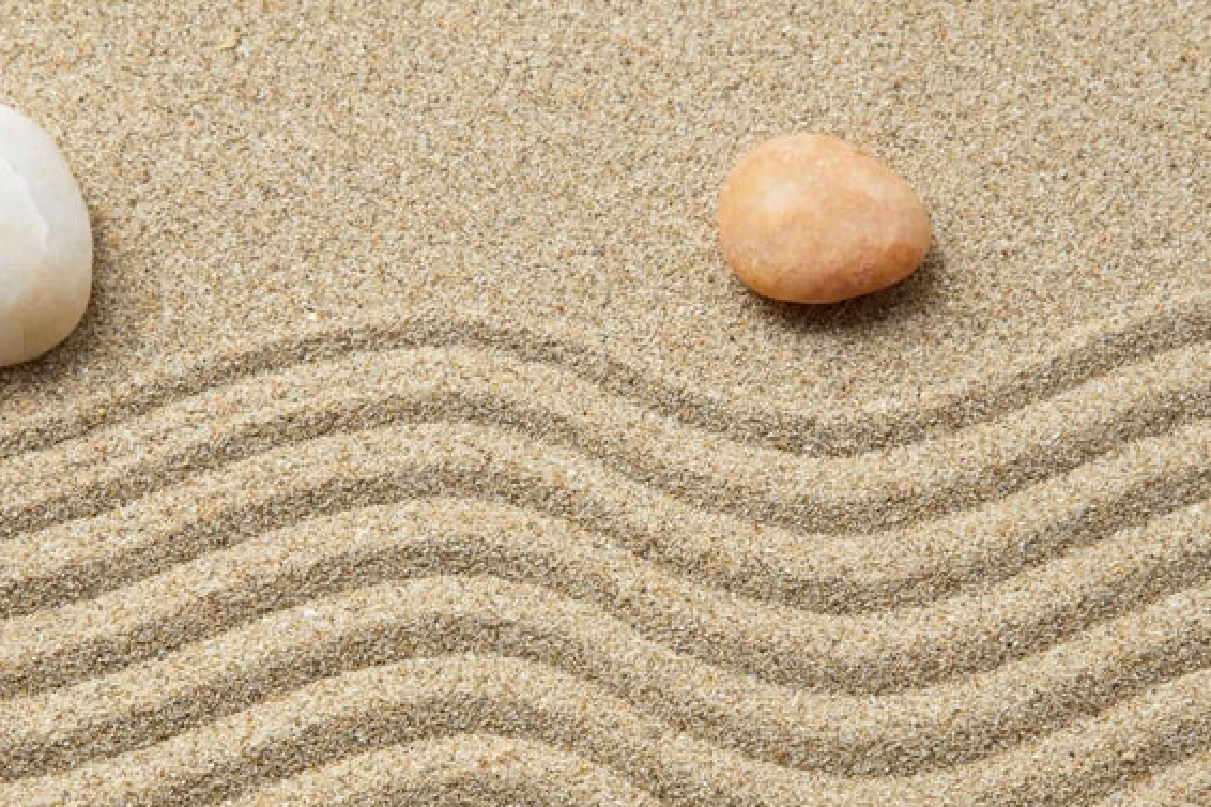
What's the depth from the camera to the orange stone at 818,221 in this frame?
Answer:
Close to 14.2 inches.
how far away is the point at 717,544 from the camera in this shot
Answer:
It's 14.4 inches away.
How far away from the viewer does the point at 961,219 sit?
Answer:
It's 14.7 inches away.
